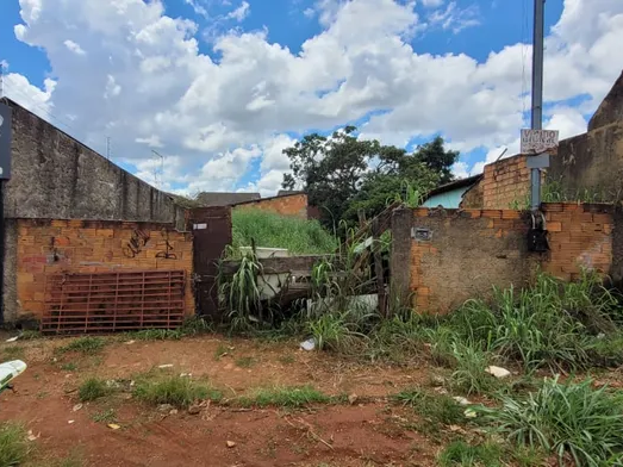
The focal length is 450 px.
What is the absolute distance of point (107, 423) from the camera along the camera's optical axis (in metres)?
3.11

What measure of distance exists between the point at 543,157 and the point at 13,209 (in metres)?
7.12

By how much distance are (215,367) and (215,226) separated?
6.75ft

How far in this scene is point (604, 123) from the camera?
6.10m

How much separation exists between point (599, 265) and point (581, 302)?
31.2 inches

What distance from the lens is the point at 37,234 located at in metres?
5.72

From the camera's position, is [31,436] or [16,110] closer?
[31,436]

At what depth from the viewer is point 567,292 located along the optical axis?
5145mm

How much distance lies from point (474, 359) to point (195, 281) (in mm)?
3490

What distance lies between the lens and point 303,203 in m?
26.9

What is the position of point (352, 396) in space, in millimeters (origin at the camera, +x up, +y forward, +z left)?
(-1287, 3549, -310)

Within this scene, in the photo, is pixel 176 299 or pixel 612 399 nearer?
pixel 612 399

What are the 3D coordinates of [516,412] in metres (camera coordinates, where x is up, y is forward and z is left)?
(-1.20, 3.08, -1.36)

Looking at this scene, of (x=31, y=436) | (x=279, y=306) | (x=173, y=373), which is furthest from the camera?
(x=279, y=306)

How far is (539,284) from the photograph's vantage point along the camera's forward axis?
5.34 m

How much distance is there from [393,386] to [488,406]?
771mm

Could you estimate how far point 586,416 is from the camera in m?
2.94

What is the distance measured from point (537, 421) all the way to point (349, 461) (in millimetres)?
1256

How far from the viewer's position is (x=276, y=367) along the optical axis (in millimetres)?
4353

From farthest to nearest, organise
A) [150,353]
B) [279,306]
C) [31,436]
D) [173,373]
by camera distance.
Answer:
[279,306]
[150,353]
[173,373]
[31,436]

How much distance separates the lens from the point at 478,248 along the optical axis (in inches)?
215

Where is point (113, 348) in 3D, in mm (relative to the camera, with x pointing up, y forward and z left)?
(-1314, 4948, 2267)
